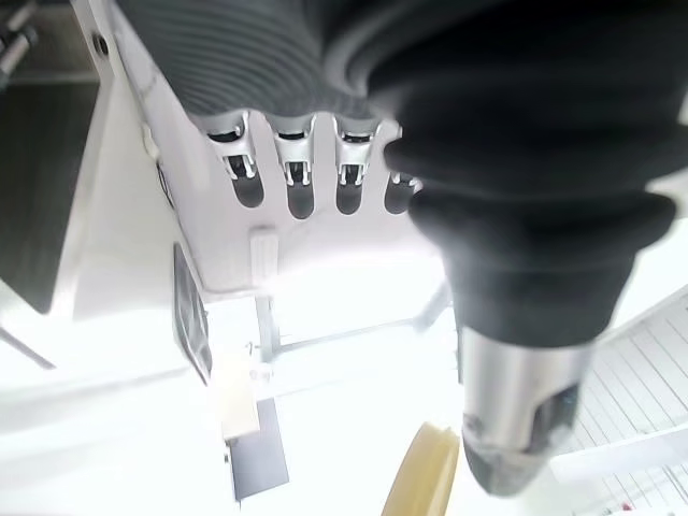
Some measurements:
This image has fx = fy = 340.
Query: The spot at 353,99 is how far from the camera?
Result: 81 mm
Query: How much distance separates the camera from the spot at 485,364?
Result: 72 mm
Query: depth from camera for the spot at 586,347
Result: 62 mm
Query: Find the depth of the spot at 303,154.
Result: 151 mm
Query: the depth at the spot at 438,235?
Result: 64 mm
Query: What's the z-distance of the spot at 23,311 from the camera?
Result: 183 mm
